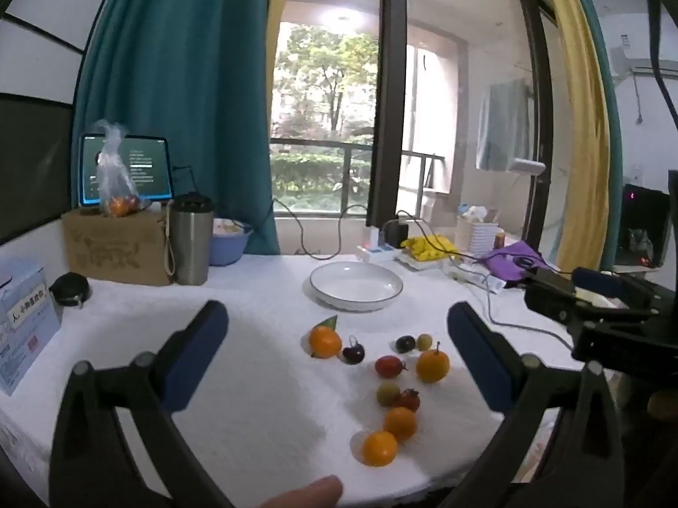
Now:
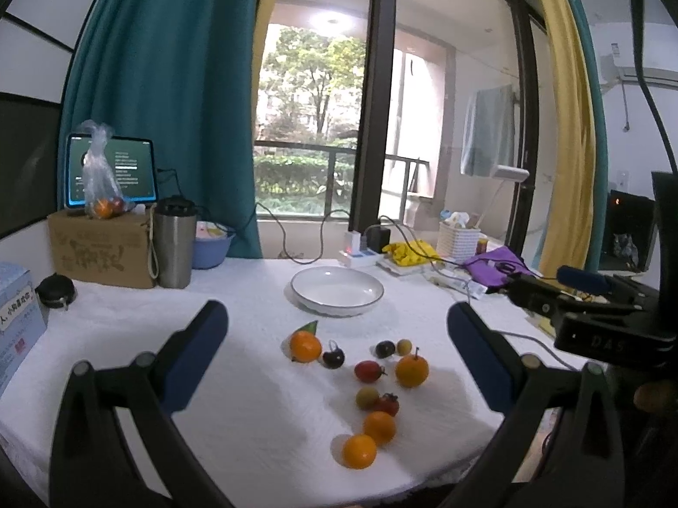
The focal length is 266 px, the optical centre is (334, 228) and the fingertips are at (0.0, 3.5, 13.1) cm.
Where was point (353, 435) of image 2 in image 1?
[374, 432]
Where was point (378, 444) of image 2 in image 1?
[398, 440]
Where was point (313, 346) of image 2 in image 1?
[332, 342]
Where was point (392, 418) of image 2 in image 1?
[413, 414]
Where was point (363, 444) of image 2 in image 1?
[383, 441]
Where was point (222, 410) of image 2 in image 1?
[238, 405]
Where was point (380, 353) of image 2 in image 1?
[401, 348]
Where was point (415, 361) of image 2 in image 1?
[436, 356]
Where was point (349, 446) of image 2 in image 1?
[370, 443]
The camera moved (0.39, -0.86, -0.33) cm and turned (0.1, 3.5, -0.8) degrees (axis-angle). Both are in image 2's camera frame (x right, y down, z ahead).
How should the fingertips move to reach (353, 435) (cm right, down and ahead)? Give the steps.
Match in image 1: (374, 432)
Lens distortion: too large to triangulate
Depth ≈ 18.7 cm
Right of the camera ≈ 1.8 cm
Down from the camera ≈ 18.9 cm
From the fingertips = (right, down, depth) - fingertips = (1.8, 18.9, 18.7) - (0.0, 3.5, 13.1) = (1.8, 15.4, 5.6) cm
Would the fingertips close on that exact spot? no
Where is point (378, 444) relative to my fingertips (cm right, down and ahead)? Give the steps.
Match in image 1: (398, 440)
Lens distortion: too large to triangulate
Depth ≈ 18.9 cm
Right of the camera ≈ 4.2 cm
Down from the camera ≈ 20.7 cm
From the fingertips = (right, down, depth) - fingertips = (4.2, 20.7, 18.9) - (0.0, 3.5, 13.1) = (4.2, 17.2, 5.8) cm
Would the fingertips close on that exact spot? no
